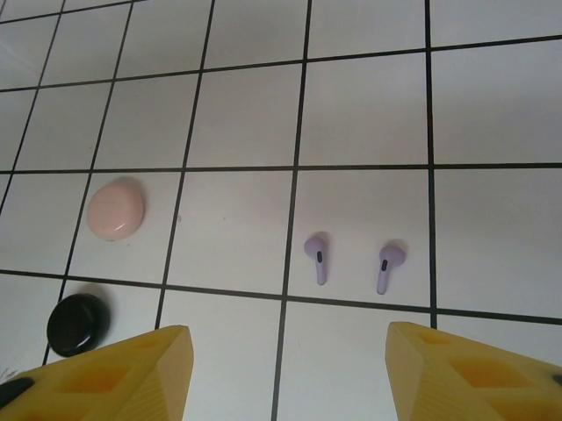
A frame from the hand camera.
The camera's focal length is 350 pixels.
Prompt: For my depth test, please say which of the spot at pixel column 130, row 371 and the pink case @ column 115, row 210 is the farther object.
Response: The pink case @ column 115, row 210

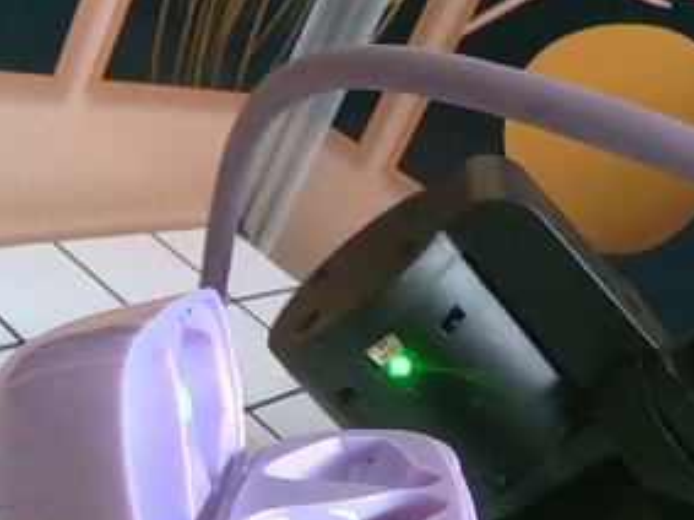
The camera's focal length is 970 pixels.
Prompt: For my depth test, please say which of the spot at pixel column 20, row 23 and the spot at pixel column 194, row 148 is the farther object.
Response: The spot at pixel column 194, row 148

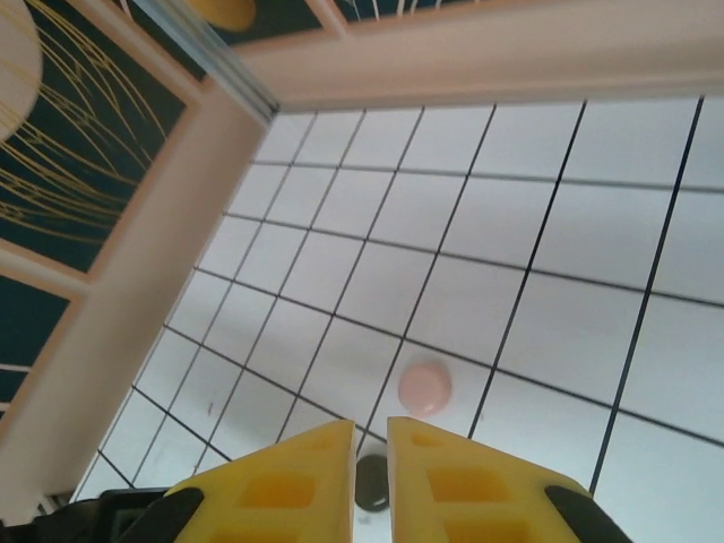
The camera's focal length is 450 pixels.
Prompt: For my depth test, please say which of the closed pink round case @ column 425, row 387 and the spot at pixel column 319, row 152 is the farther object.
Response: The spot at pixel column 319, row 152

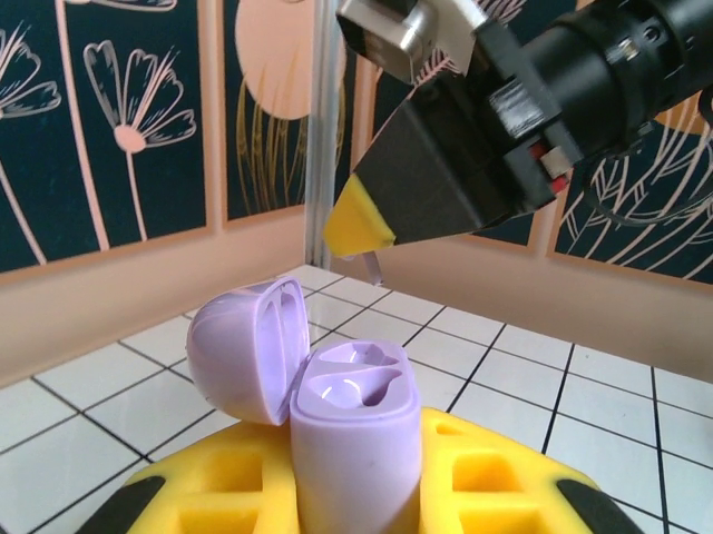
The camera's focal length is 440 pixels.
Prompt: For my depth test, please say which of the spot at pixel column 132, row 155 and the open lilac case @ column 354, row 446 is the farther object.
Response: The spot at pixel column 132, row 155

